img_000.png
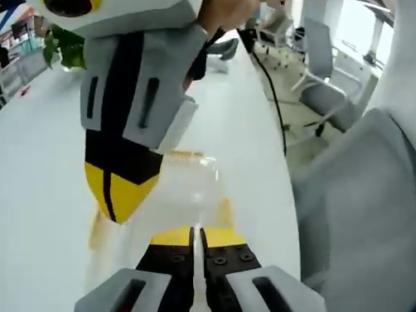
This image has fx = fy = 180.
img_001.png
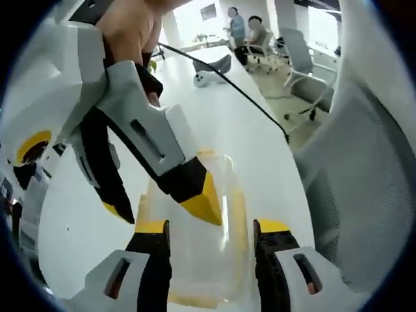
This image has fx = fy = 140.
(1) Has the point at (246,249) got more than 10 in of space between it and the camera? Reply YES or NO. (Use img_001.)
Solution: NO.
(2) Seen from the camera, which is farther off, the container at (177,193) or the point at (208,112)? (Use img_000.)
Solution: point at (208,112)
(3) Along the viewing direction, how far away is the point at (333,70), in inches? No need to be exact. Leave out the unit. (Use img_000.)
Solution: 42
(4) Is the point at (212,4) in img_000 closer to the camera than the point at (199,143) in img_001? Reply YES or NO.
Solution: YES.
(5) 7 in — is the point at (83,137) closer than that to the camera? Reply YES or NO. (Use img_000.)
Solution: NO.
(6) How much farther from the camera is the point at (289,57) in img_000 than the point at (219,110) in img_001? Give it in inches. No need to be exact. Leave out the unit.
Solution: 101
